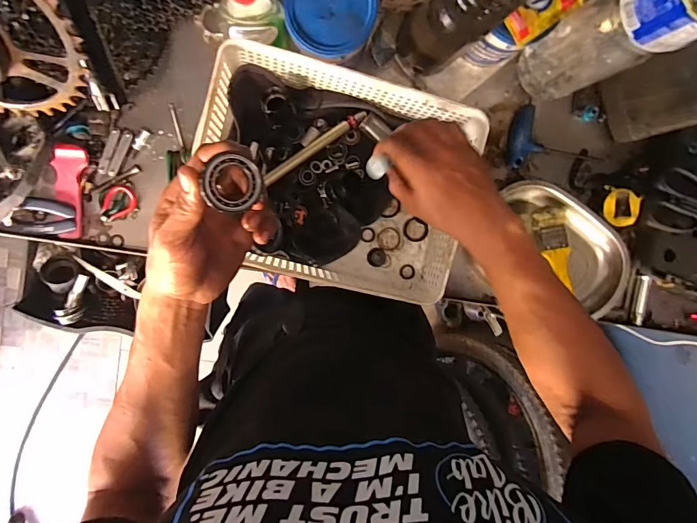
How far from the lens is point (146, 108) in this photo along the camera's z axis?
511 millimetres

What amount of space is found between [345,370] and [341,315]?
3.75 inches

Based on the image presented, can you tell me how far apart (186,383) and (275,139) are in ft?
1.05

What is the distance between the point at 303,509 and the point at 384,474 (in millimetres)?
55

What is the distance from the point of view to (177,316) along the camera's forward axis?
34.1 centimetres

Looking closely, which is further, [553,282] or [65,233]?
[65,233]

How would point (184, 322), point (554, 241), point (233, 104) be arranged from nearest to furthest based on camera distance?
point (184, 322) < point (233, 104) < point (554, 241)

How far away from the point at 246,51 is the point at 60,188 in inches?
11.62

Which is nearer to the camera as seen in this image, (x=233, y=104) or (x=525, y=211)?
(x=233, y=104)

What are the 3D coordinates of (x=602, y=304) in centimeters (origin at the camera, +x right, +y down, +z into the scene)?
(34.4, 5.9, 57.0)

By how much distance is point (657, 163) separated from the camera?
578 millimetres

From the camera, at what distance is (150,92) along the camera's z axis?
1.678ft

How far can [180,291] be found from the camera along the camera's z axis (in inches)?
12.81

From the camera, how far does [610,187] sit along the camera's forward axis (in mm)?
593

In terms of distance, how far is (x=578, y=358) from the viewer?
15.30 inches

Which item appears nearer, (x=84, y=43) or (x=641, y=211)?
(x=84, y=43)

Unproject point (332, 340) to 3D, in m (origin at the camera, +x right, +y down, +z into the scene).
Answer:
(-0.020, 0.093, 0.466)

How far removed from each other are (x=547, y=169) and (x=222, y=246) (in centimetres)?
48.2

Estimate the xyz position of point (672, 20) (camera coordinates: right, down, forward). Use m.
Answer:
(0.279, -0.208, 0.367)

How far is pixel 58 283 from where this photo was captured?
0.58 metres

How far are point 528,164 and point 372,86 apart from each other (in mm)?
264

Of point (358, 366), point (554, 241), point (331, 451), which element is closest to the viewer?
point (331, 451)

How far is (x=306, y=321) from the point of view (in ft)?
1.61
